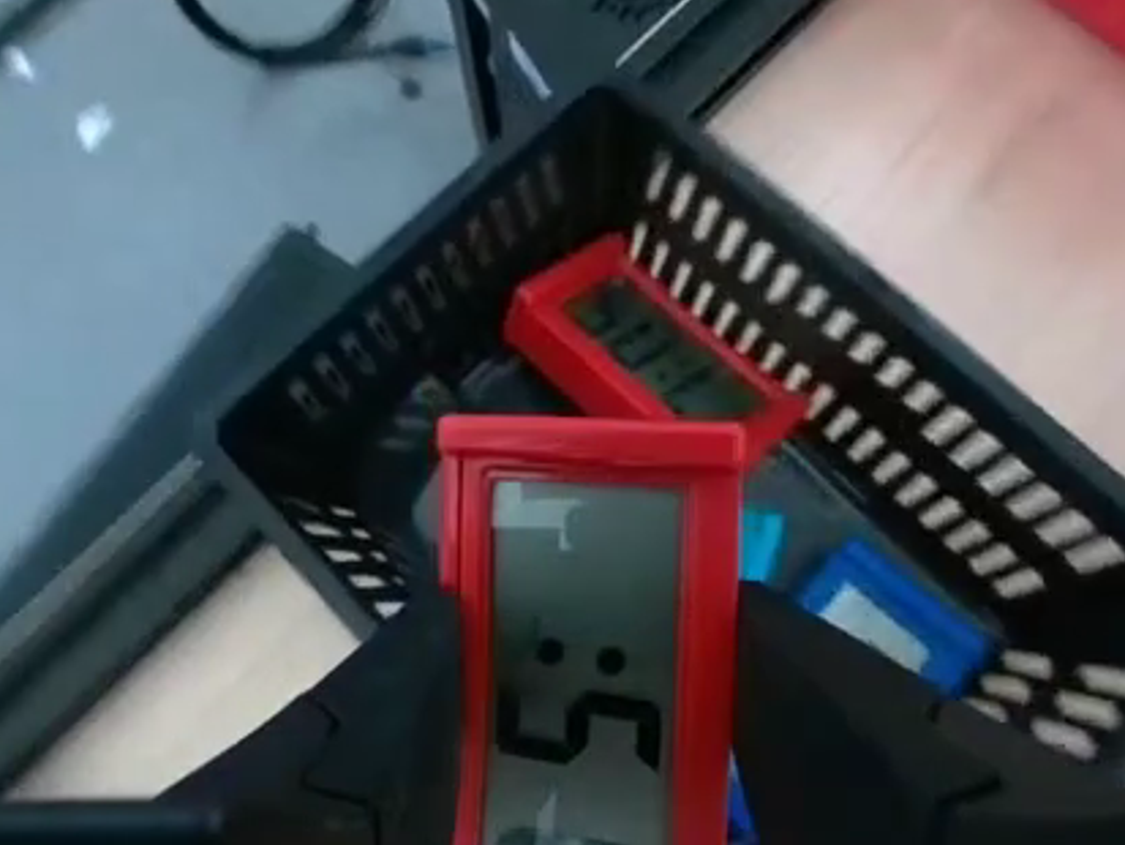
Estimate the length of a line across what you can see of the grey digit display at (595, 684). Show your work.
Actual size ≈ 2.0 cm
Edge pixels: (495, 681), (675, 688)
Size in pixels = √((675 − 495)² + (688 − 681)²) = 180 px
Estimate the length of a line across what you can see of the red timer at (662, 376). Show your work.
Actual size ≈ 6.0 cm
Edge pixels: (544, 273), (757, 460)
Size in pixels = √((757 − 544)² + (460 − 273)²) = 283 px
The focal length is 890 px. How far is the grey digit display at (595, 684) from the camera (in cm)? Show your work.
Distance from the camera = focal length × actual size / size in pixels = 890 × 2.0 / 180 = 9.9 cm
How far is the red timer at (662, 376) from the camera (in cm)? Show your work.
Distance from the camera = focal length × actual size / size in pixels = 890 × 6.0 / 283 = 18.9 cm
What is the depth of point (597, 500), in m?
0.10
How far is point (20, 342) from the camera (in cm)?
118.0
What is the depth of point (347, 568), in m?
0.16
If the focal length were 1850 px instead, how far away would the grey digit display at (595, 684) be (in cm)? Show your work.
Distance from the camera = focal length × actual size / size in pixels = 1850 × 2.0 / 180 = 20.6 cm
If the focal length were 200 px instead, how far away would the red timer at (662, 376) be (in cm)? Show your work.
Distance from the camera = focal length × actual size / size in pixels = 200 × 6.0 / 283 = 4.2 cm
